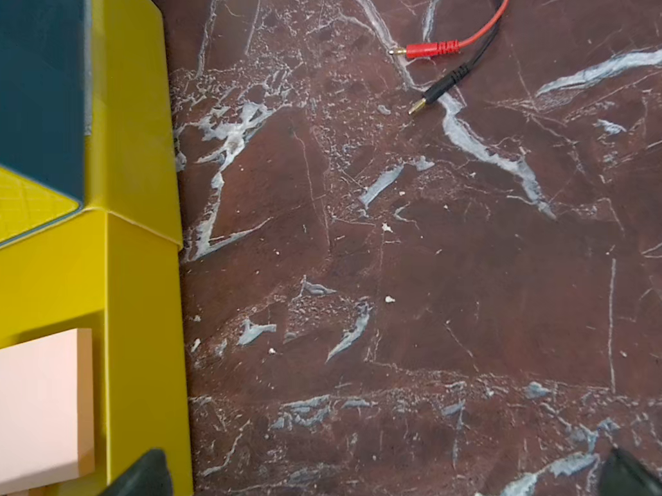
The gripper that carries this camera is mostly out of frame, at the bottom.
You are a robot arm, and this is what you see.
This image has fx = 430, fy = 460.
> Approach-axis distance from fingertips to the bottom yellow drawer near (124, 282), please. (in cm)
12.9
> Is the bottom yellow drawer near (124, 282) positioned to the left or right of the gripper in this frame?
left
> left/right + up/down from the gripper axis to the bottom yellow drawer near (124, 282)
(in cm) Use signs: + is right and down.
-13.8, 4.1
